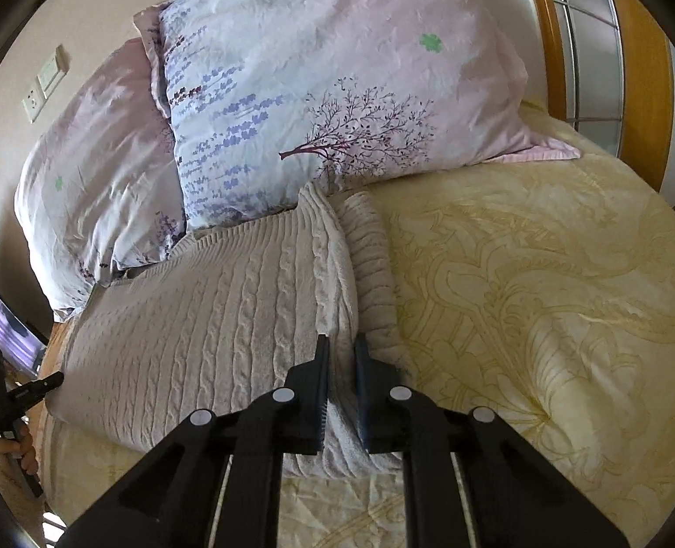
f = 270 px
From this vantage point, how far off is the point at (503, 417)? The point at (503, 417) has a depth from the camera of 0.098 m.
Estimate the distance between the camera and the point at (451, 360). The point at (451, 360) sits 0.129 m from the camera.
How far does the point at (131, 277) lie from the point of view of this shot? The distance from the camera to the point at (131, 277) comes out to 0.314 m.
